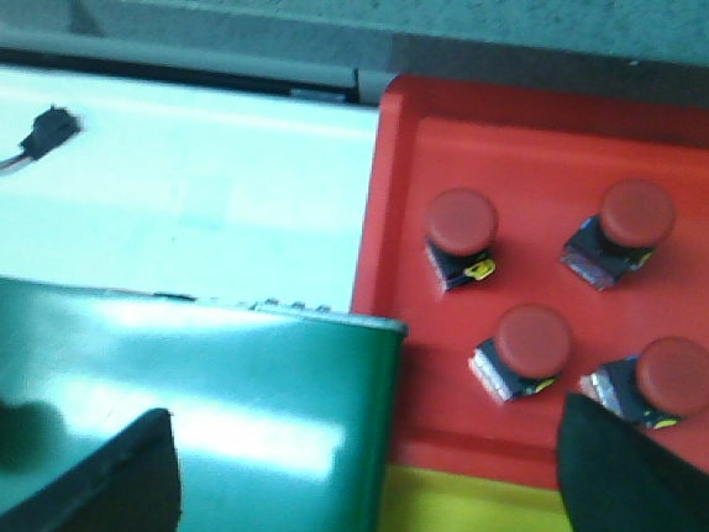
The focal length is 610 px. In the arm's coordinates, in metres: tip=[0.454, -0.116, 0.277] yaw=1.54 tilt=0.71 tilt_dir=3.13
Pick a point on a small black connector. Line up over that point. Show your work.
Small black connector: at (57, 126)
Spot straight below the gripper: (381, 483)
Gap right in the picture ≈ -0.217 m
Gap up in the picture ≈ 0.239 m
Picture right, in the arm's axes = (cos(yaw), sin(yaw)) = (cos(1.54), sin(1.54)) = (0.031, 1.000)
Picture up, in the arm's axes = (-sin(yaw), cos(yaw)) = (-1.000, 0.031)
Move = gap right × picture right + gap up × picture up = -0.217 × (0.031, 1.000) + 0.239 × (-1.000, 0.031) = (-0.246, -0.210) m
Goal = tip + move = (0.454, -0.116) + (-0.246, -0.210) = (0.208, -0.326) m
Distance to move = √((-0.246)² + (-0.210)²) = 0.323 m
Lined up before moving (within 0.02 m)? 0.323 ≥ 0.02, so no
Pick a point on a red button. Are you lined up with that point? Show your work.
Red button: at (531, 336)
Spot straight below the gripper: (381, 483)
Gap right in the picture ≈ 0.076 m
Gap up in the picture ≈ 0.067 m
Picture right, in the arm's axes = (cos(yaw), sin(yaw)) = (cos(1.54), sin(1.54)) = (0.031, 1.000)
Picture up, in the arm's axes = (-sin(yaw), cos(yaw)) = (-1.000, 0.031)
Move = gap right × picture right + gap up × picture up = 0.076 × (0.031, 1.000) + 0.067 × (-1.000, 0.031) = (-0.065, 0.078) m
Goal = tip + move = (0.454, -0.116) + (-0.065, 0.078) = (0.389, -0.038) m
Distance to move = √((-0.065)² + 0.078²) = 0.102 m
Lined up (within 0.02 m)? 0.102 ≥ 0.02, so no
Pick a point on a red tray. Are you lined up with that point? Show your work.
Red tray: at (542, 153)
Spot straight below the gripper: (381, 483)
Gap right in the picture ≈ 0.115 m
Gap up in the picture ≈ 0.213 m
Picture right, in the arm's axes = (cos(yaw), sin(yaw)) = (cos(1.54), sin(1.54)) = (0.031, 1.000)
Picture up, in the arm's axes = (-sin(yaw), cos(yaw)) = (-1.000, 0.031)
Move = gap right × picture right + gap up × picture up = 0.115 × (0.031, 1.000) + 0.213 × (-1.000, 0.031) = (-0.209, 0.122) m
Goal = tip + move = (0.454, -0.116) + (-0.209, 0.122) = (0.245, 0.006) m
Distance to move = √((-0.209)² + 0.122²) = 0.242 m
Lined up (within 0.02 m)? 0.242 ≥ 0.02, so no
